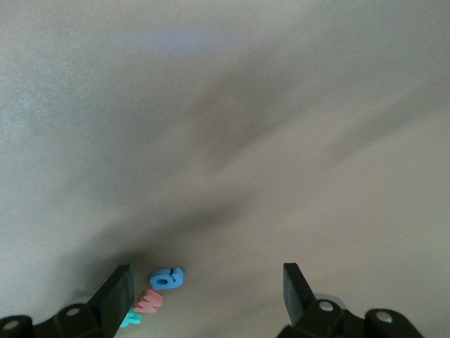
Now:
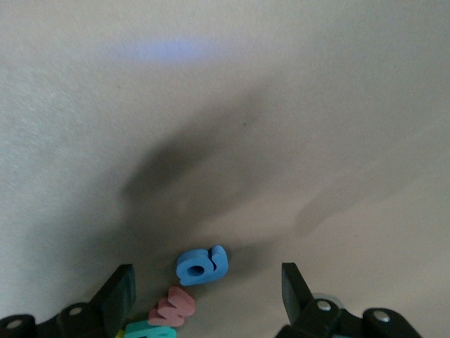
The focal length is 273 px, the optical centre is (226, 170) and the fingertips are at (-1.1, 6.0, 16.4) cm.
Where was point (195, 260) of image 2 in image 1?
[162, 276]
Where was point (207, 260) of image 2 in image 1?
[169, 276]
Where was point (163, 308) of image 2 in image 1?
[142, 302]
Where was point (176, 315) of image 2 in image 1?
[150, 306]
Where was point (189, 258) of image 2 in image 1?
[158, 274]
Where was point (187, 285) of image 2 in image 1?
[156, 289]
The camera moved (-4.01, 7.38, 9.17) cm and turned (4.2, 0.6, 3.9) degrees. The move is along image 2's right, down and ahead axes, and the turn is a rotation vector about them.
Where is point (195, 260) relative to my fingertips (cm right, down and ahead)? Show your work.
Same point in image 1: (162, 276)
Lens distortion: small
Without the rotation = (162, 276) rotated by (-4.2, -0.6, -3.9) degrees = (165, 304)
Parallax in y = 304 - 260 = 44 px
Pixels from centre = 304 - 170 = 134 px
Depth = (focal length * move down - pixels from centre * move ahead) / parallax = (273 * 7.38 - 134 * 9.17) / 44 = (2014.74 - 1228.78) / 44 = 785.96 / 44 = 17.9 cm
Right of the camera = (x - centre x) * depth / focal length = (195 - 226) * 17.9 / 273 = -2.0 cm
Down from the camera = (y - centre y) * depth / focal length = (260 - 170) * 17.9 / 273 = 5.9 cm
Offset = (right, down, depth) - fingertips = (-2.0, 5.9, 17.9) - (-1.1, 6.0, 16.4) = (-0.9, -0.1, 1.5) cm
Between the fingers? maybe
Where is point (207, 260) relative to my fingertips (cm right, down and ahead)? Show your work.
Same point in image 1: (169, 276)
Lens distortion: small
Without the rotation = (169, 276) rotated by (-4.2, -0.6, -3.9) degrees = (172, 304)
Parallax in y = 304 - 260 = 44 px
Pixels from centre = 304 - 170 = 134 px
Depth = (focal length * move down - pixels from centre * move ahead) / parallax = (273 * 7.38 - 134 * 9.17) / 44 = (2014.74 - 1228.78) / 44 = 785.96 / 44 = 17.9 cm
Right of the camera = (x - centre x) * depth / focal length = (207 - 226) * 17.9 / 273 = -1.2 cm
Down from the camera = (y - centre y) * depth / focal length = (260 - 170) * 17.9 / 273 = 5.9 cm
Offset = (right, down, depth) - fingertips = (-1.2, 5.9, 17.9) - (-1.1, 6.0, 16.4) = (-0.1, -0.1, 1.5) cm
Between the fingers? maybe
